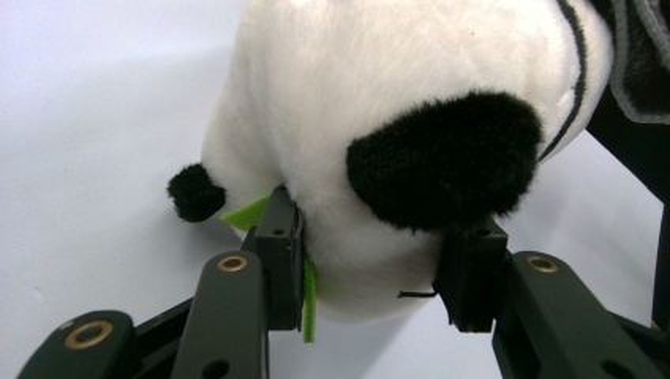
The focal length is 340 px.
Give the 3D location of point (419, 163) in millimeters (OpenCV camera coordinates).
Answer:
(21, -6, 84)

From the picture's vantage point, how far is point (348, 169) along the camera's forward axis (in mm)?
78

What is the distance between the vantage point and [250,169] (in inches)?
4.15

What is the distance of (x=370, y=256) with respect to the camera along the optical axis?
8.6cm

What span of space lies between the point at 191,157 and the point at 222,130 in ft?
0.25

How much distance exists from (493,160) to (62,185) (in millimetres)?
157

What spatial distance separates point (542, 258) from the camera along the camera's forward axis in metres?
0.07

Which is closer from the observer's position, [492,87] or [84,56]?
[492,87]

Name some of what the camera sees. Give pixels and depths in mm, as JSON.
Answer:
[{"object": "green tag", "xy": [308, 297], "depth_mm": 92}, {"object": "panda", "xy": [411, 142], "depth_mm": 85}]

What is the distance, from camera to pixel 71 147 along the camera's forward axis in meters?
0.14

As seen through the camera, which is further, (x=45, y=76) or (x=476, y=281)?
(x=45, y=76)

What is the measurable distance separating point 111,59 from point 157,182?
7.6 cm

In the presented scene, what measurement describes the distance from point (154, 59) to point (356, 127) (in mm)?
155

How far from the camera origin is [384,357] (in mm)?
161

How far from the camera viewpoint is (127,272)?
5.19 inches

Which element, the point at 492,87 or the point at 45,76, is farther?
the point at 45,76

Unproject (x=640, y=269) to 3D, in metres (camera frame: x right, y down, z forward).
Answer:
(0.289, 0.075, 0.322)

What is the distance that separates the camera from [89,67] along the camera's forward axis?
168 millimetres
